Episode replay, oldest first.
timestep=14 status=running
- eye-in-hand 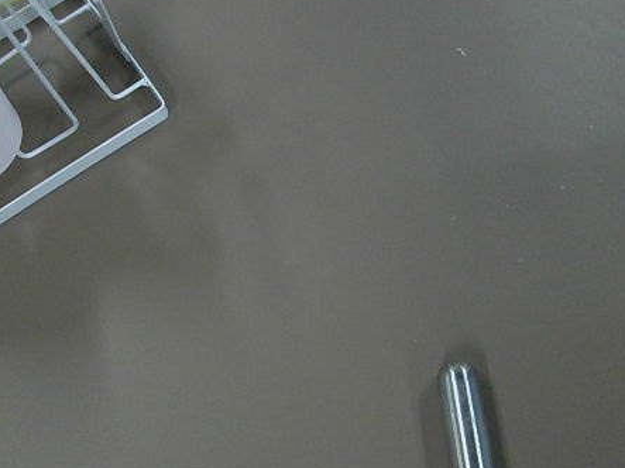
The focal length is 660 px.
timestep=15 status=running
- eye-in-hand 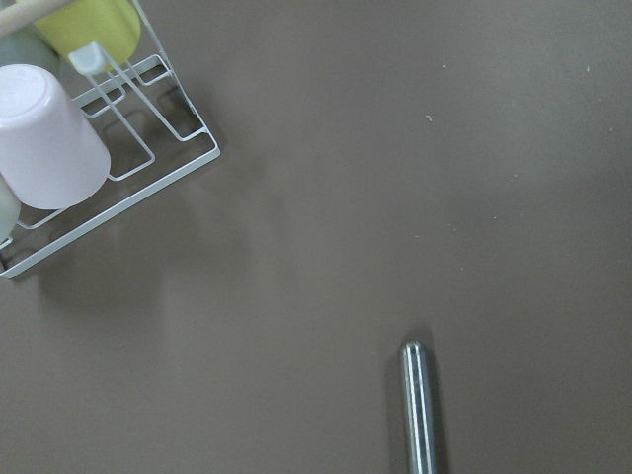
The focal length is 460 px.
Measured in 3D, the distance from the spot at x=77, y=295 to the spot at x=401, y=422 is 11.9 inches.
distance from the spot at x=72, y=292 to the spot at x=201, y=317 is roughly 4.7 inches
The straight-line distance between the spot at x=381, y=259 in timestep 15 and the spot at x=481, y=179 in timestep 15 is 4.9 inches.
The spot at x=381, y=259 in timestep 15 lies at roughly 16.3 inches from the camera.
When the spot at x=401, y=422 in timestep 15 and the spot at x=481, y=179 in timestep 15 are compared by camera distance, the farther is the spot at x=481, y=179 in timestep 15.
